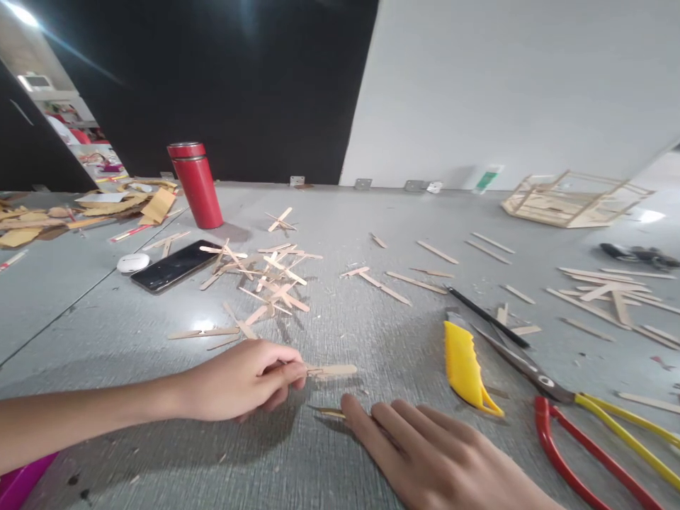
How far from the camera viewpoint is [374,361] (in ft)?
0.96

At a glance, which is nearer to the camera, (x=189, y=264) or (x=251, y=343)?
(x=251, y=343)

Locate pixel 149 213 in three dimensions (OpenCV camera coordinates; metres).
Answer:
(-0.454, -0.134, 0.453)

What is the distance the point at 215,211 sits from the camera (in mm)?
464

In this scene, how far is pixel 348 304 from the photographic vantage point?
0.36 m

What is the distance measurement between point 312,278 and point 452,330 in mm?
205

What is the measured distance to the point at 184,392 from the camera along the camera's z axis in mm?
156

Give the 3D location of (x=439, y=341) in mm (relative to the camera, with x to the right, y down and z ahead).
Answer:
(118, 146, 340)

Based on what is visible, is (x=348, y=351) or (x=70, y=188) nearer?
(x=348, y=351)

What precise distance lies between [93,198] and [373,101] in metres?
0.85

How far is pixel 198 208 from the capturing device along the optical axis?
17.04 inches

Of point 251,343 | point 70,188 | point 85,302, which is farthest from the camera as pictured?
point 70,188

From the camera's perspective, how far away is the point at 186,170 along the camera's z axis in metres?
0.37

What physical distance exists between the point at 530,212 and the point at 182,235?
84.9 cm

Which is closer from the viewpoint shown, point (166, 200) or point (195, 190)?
point (195, 190)

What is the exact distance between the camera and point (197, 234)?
45.4 cm

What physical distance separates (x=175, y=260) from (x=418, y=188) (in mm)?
780

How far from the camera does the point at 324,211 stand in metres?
0.62

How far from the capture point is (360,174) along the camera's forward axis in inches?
30.93

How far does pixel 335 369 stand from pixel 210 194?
457mm

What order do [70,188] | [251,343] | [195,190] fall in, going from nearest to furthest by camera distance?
[251,343] → [195,190] → [70,188]

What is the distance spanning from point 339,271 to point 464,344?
20.0 centimetres

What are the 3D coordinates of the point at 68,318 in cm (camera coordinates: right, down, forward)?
(-38.3, 12.3, 23.8)
